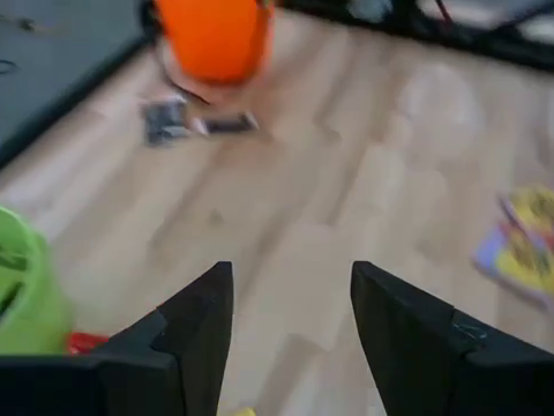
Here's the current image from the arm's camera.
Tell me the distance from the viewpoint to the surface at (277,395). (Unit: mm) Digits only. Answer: 323
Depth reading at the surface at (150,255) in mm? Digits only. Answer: 398
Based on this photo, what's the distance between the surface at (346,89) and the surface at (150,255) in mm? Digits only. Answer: 386
